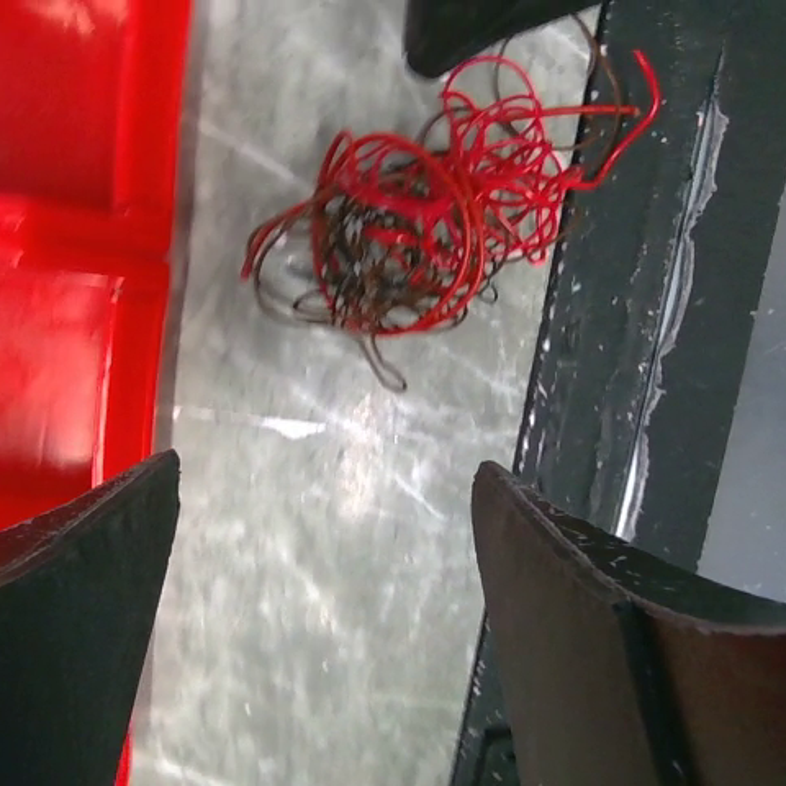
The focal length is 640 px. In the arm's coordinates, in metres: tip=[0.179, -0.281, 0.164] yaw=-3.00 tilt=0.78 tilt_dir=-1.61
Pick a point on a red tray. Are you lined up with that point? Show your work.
Red tray: at (4, 130)
Spot straight below the gripper: (282, 395)
Error right in the image ≈ -0.115 m
Error up in the image ≈ 0.112 m
Image right, in the arm's axes = (cos(yaw), sin(yaw)) = (cos(-3.00), sin(-3.00)) = (-0.990, -0.141)
Image up, in the arm's axes = (-sin(yaw), cos(yaw)) = (0.141, -0.990)
Move = error right * image right + error up * image up = -0.115 * (-0.990, -0.141) + 0.112 * (0.141, -0.990) = (0.130, -0.095) m
New position = tip + move = (0.179, -0.281) + (0.130, -0.095) = (0.309, -0.376) m
Length of the move = sqrt(0.130^2 + (-0.095)^2) = 0.161 m
Lined up (within 0.02 m)? 0.161 >= 0.02, so no
